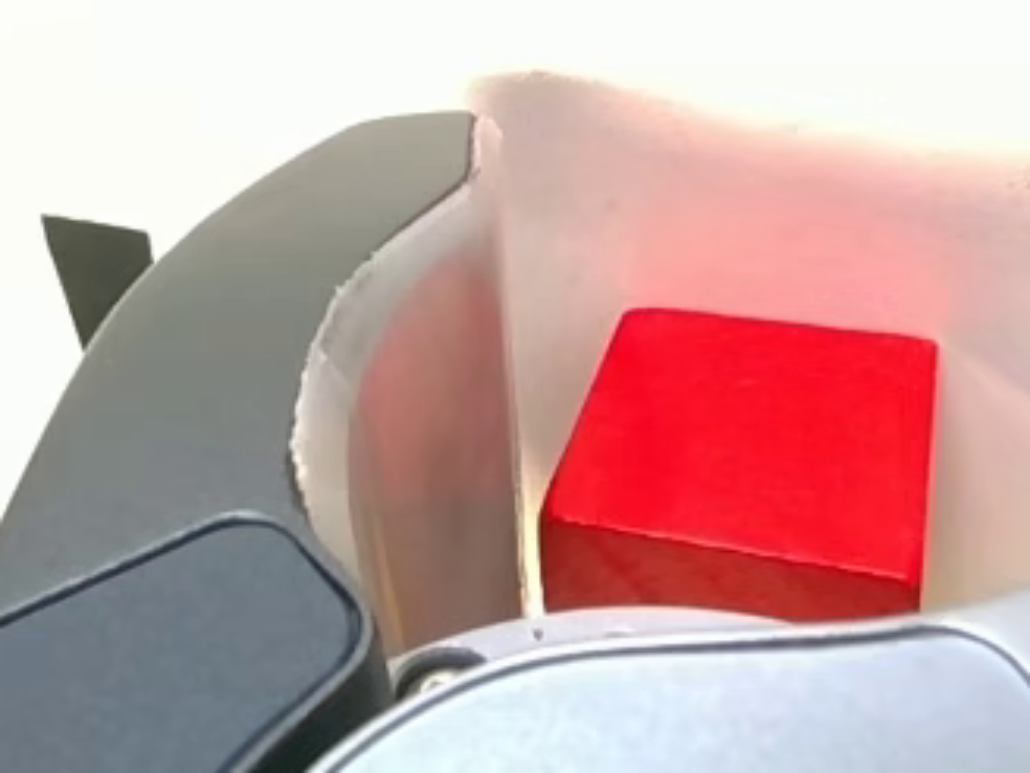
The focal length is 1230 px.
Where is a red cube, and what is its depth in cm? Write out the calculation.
Position in the image: (742, 472)
Endpoints: (563, 457), (927, 476)
Size in the image = √((927 - 563)² + (476 - 457)²) = 364 px
True size ≈ 3.8 cm
Distance = focal length × true size / size in the image = 1230 × 3.8 / 364 = 12.8 cm
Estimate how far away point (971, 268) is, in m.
0.143
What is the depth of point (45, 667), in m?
0.067
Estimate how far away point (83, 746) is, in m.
0.063
